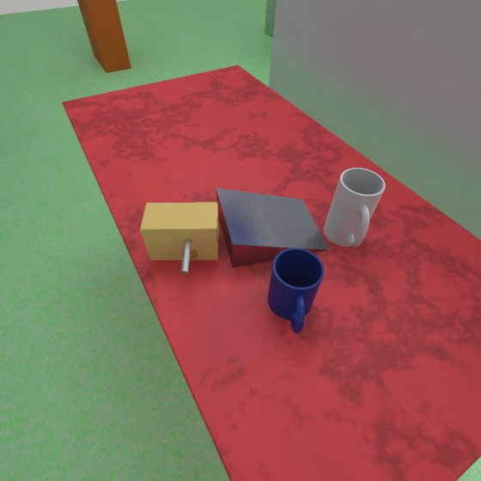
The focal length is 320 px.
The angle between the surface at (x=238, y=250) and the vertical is 0 deg.
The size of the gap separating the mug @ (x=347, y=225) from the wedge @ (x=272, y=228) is 5mm.
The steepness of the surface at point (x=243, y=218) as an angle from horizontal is 19 deg.
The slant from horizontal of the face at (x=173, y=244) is 90 deg.
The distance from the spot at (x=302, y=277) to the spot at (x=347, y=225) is 116mm.
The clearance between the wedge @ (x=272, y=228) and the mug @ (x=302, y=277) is 42mm.
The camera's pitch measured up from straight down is 40 deg.
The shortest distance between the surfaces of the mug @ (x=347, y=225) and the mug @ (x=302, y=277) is 91mm.
